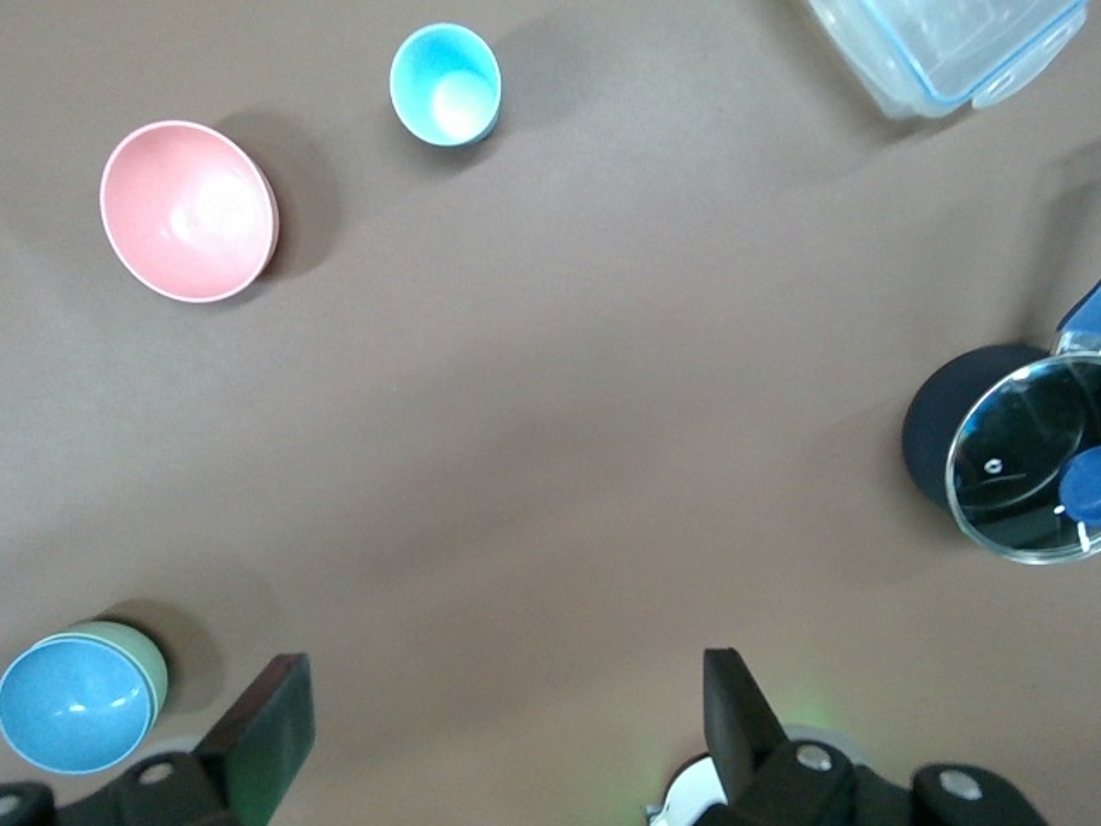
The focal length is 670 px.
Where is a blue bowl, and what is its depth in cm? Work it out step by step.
Position in the image: (74, 697)
Edges: (76, 639), (76, 773)
Apparent size = 773 - 639 = 134 px
Physical size ~ 13.1 cm
Depth = focal length * physical size / apparent size = 670 * 13.1 / 134 = 65.5 cm
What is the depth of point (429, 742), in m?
0.697
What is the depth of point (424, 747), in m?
0.699
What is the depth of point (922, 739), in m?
0.673
